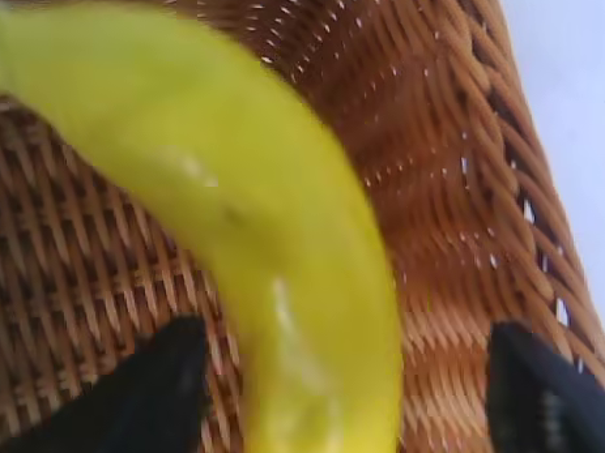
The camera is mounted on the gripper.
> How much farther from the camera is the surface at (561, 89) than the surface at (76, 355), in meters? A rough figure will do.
0.05 m
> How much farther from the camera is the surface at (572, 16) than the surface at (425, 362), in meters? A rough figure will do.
0.05 m
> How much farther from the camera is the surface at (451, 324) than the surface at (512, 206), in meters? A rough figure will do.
0.03 m
